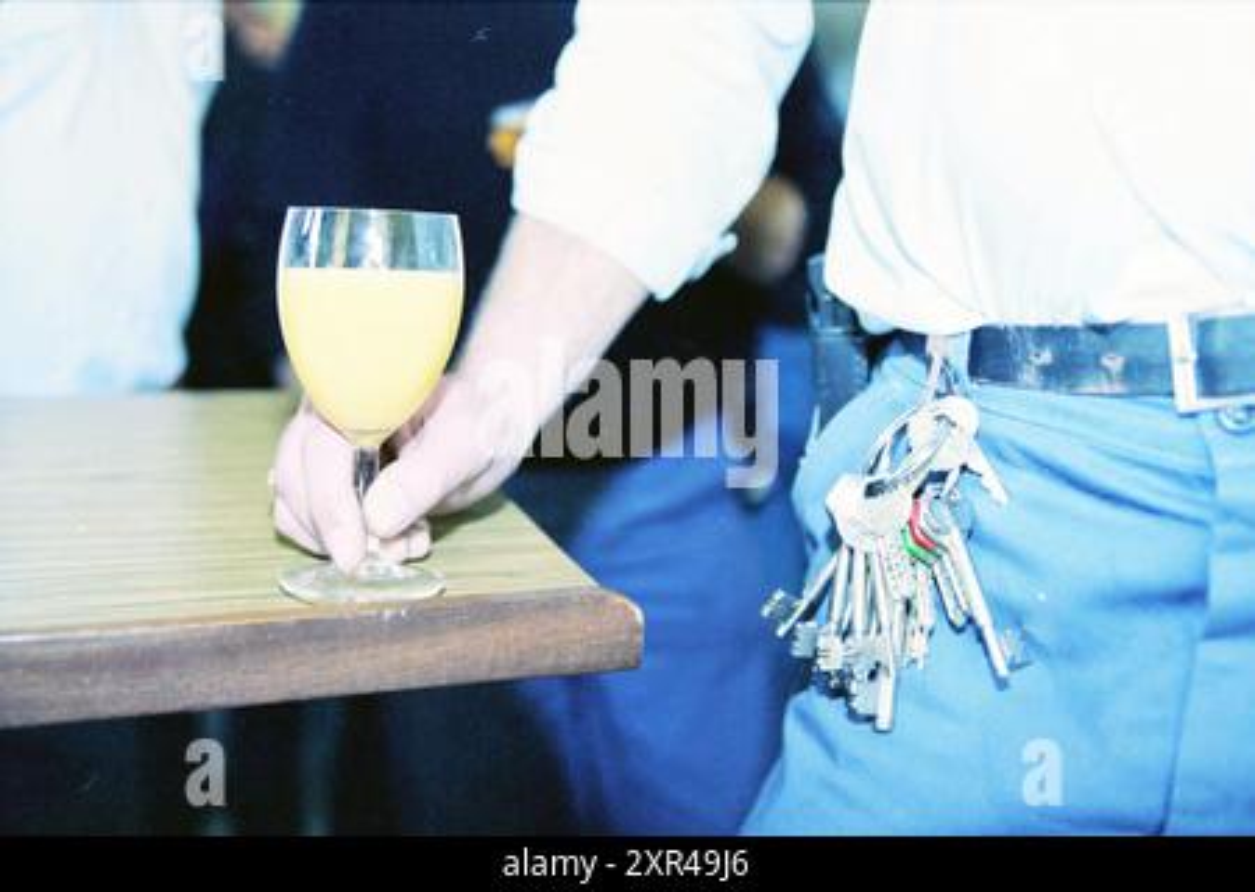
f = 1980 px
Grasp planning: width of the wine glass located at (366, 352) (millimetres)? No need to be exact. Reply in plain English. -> About 59 millimeters, judging by the image.
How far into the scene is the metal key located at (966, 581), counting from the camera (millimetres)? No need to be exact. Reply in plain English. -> About 778 millimeters from the camera.
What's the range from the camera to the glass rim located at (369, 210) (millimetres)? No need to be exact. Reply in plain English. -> Roughly 725 millimeters.
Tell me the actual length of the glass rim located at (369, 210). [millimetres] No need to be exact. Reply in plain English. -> Best guess, 62 millimeters.
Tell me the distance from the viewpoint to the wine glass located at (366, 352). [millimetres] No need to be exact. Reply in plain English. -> The depth is 729 millimeters.
